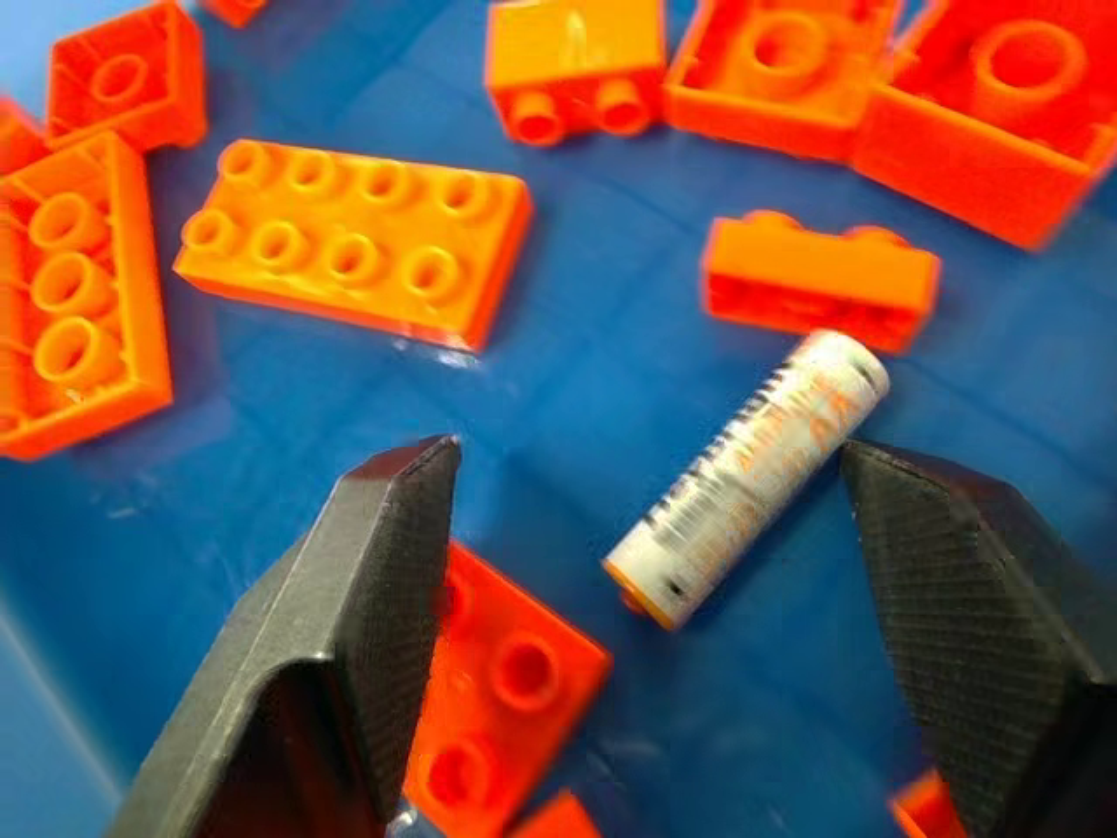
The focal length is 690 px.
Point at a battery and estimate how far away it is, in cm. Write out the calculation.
Location: (777, 440)
Opposite edges: (711, 443), (783, 507)
Apparent span = √((783 - 711)² + (507 - 443)²) = 96 px
Real span ≈ 1.4 cm
Distance from the camera = focal length × real span / apparent span = 690 × 1.4 / 96 = 10.1 cm
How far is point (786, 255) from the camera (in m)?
0.103
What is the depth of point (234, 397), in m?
0.129
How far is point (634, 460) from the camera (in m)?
0.113
